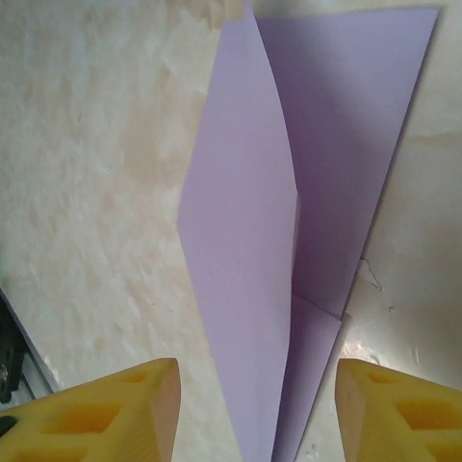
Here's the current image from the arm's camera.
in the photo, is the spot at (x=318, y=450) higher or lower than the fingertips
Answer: lower
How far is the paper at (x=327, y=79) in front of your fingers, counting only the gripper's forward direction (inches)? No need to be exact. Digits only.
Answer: 3
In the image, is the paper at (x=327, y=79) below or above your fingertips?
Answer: above
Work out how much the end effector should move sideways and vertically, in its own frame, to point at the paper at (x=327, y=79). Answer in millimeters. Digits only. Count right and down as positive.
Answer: 25, -64
